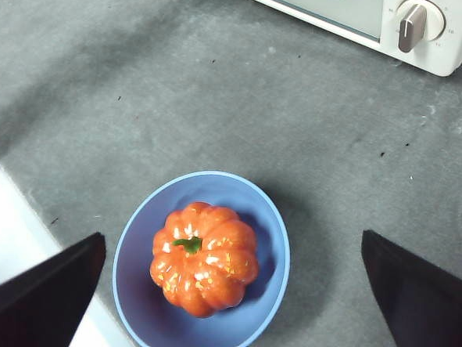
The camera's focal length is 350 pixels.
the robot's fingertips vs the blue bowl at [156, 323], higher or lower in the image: higher
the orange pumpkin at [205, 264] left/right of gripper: left
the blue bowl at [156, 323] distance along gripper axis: 9.7 cm
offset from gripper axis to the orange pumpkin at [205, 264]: 2.0 cm left / 8.7 cm down
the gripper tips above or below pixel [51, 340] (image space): above
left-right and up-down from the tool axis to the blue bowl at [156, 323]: 5.7 cm left / 13.8 cm down
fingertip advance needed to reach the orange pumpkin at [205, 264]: 10.0 cm
